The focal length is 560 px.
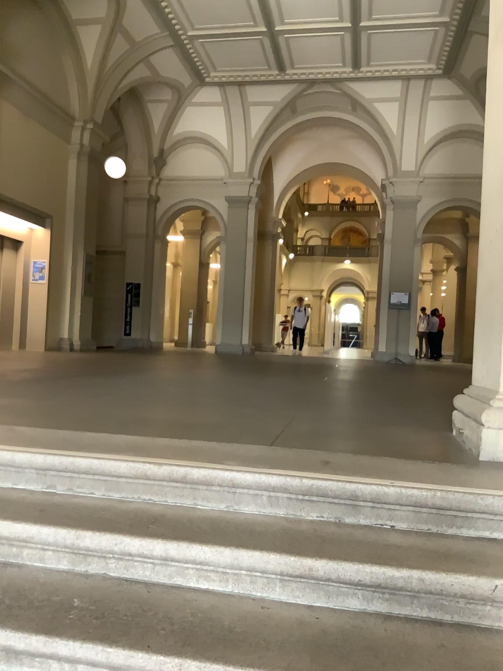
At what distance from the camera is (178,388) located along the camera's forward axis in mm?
4301

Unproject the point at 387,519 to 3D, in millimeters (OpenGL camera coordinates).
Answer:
(449, -624, -1837)

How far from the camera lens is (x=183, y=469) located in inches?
77.9

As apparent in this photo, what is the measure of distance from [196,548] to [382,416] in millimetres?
1893

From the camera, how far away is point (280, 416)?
316 cm

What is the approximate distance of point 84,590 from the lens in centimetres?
161

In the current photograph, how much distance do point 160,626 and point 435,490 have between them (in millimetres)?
965

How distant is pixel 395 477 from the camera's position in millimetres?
1937

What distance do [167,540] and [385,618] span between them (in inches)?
25.7

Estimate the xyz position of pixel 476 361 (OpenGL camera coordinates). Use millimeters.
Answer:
(1075, -159, -2666)

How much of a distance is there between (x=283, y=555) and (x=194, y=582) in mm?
281

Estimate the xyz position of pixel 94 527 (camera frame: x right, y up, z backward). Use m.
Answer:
(-0.48, -0.61, -1.72)

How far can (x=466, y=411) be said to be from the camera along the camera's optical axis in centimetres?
275

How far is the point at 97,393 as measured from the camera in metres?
3.81

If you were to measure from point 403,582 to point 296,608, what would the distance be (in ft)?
1.00

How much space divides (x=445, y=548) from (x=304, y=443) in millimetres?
893

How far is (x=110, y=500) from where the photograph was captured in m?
1.92

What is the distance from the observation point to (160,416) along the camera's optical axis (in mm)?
2965
